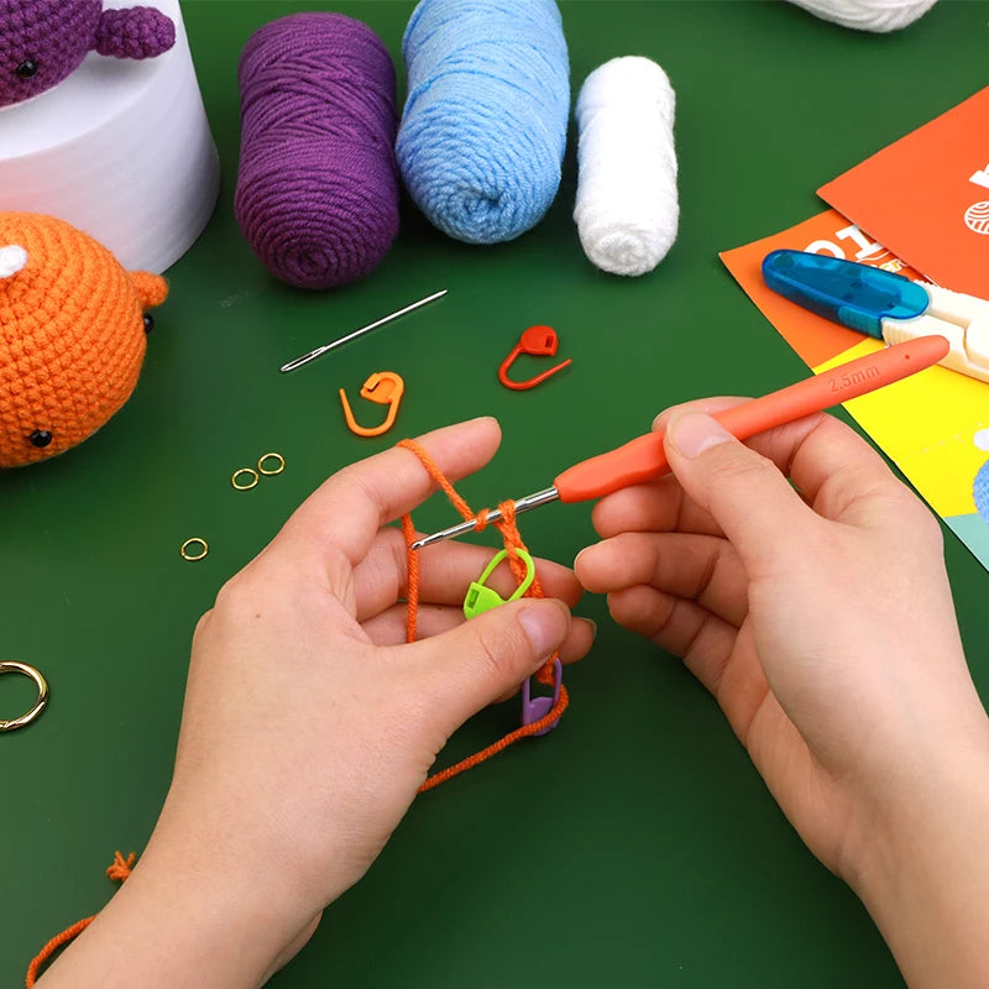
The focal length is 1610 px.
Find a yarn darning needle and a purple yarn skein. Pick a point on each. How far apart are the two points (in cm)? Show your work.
Yarn darning needle: pixel (359, 333), depth ≈ 48.6 cm
Purple yarn skein: pixel (318, 148), depth ≈ 46.9 cm
Offset across the image ≈ 5.3 cm
Depth offset = 48.6 − 46.9 = 1.7 cm
Straight-line distance = √(offset across the image² + depth offset²) = √(5.3² + 1.7²) = 5.6 cm
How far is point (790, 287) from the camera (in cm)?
48.2
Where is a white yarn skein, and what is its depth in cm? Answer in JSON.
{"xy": [626, 167], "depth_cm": 48.1}
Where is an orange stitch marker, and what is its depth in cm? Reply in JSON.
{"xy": [380, 394], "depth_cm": 47.2}
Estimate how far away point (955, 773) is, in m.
0.349
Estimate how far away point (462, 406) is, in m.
0.470
